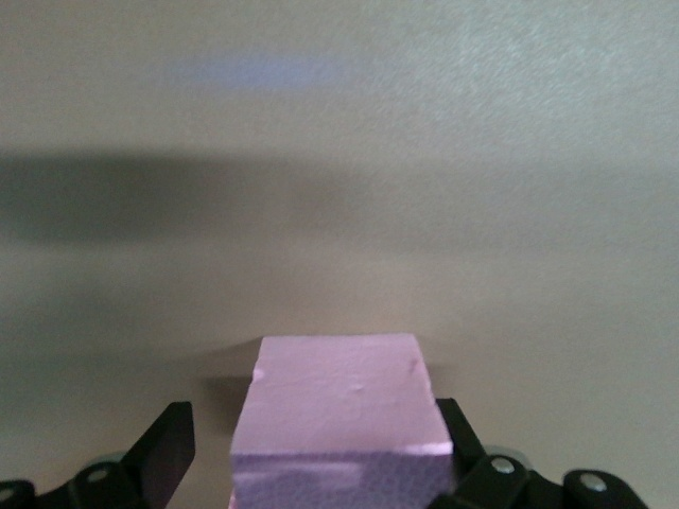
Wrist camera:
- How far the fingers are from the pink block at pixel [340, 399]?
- ~1.7 in
